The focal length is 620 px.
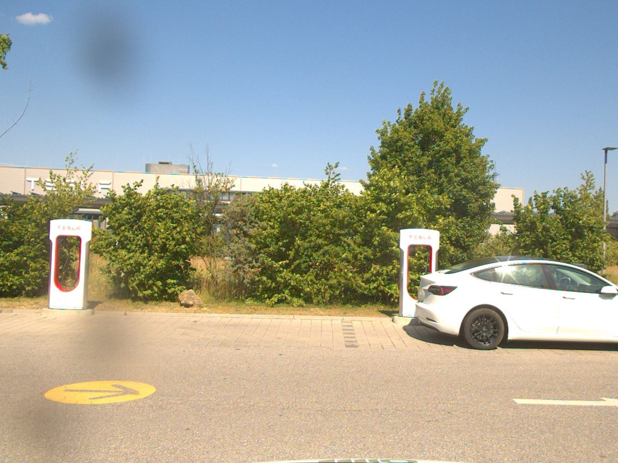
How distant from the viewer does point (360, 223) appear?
14706 millimetres

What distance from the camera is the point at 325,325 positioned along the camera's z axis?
11.8 m

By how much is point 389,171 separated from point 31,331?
8.25 meters

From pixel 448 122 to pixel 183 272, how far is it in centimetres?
833

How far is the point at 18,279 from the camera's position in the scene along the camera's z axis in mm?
14844

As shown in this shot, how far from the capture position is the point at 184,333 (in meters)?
10.8

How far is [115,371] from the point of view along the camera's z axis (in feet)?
24.5

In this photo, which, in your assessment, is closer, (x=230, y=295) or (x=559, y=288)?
(x=559, y=288)

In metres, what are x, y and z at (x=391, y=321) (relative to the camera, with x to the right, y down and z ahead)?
(1.68, 1.74, 12.59)

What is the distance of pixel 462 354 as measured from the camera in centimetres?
918

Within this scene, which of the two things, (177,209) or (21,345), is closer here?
(21,345)

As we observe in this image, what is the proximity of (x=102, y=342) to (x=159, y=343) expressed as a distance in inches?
35.7

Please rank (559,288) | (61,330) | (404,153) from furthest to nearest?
(404,153), (61,330), (559,288)

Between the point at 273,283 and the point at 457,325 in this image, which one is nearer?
the point at 457,325

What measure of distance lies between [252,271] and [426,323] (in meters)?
6.07

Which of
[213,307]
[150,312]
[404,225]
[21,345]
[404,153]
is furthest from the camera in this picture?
[404,153]

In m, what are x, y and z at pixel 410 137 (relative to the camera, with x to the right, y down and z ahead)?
(2.84, -2.51, 17.31)

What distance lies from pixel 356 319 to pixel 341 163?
2271 cm

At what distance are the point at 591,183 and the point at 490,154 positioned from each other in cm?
2053

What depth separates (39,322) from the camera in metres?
11.7

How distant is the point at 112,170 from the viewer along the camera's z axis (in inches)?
2975

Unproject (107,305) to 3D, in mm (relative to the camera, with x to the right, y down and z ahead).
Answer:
(-4387, 1533, 13799)

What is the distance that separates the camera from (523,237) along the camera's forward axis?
14.8 meters
